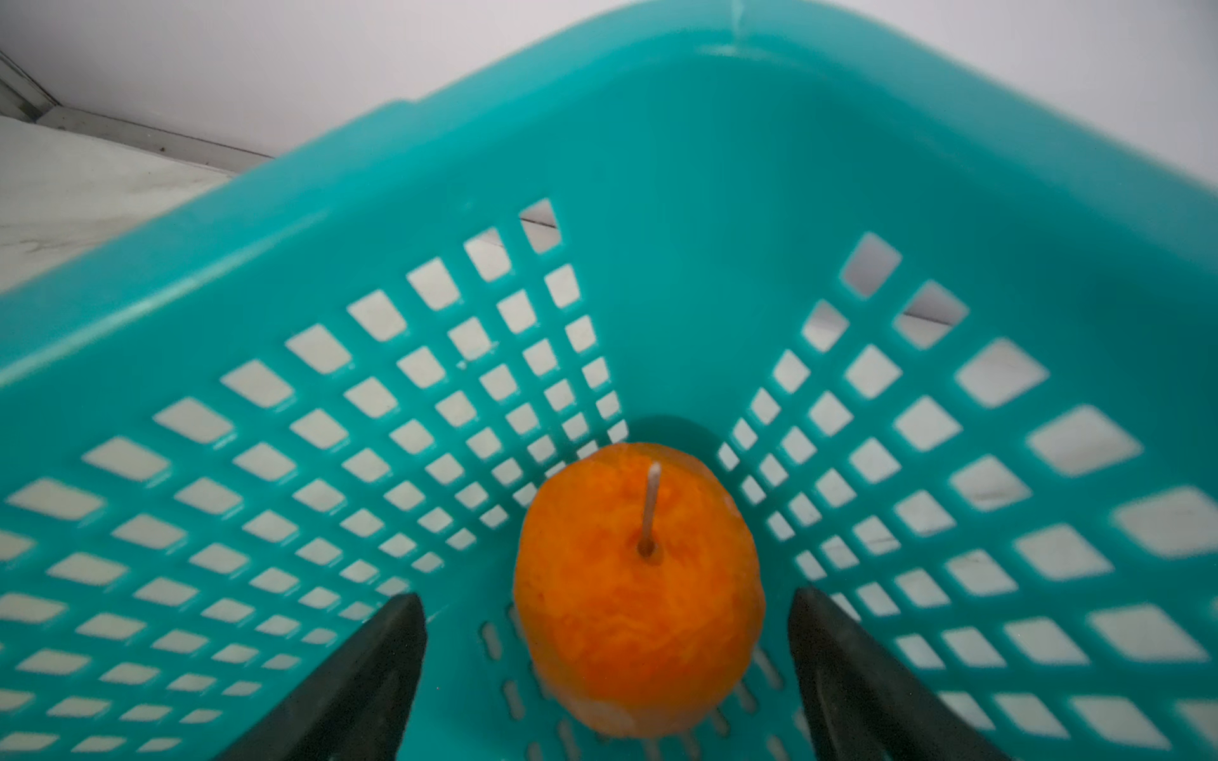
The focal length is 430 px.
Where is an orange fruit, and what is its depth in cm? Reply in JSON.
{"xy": [636, 593], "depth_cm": 8.9}
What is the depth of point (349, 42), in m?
0.18
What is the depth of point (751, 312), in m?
0.09
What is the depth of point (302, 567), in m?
0.10
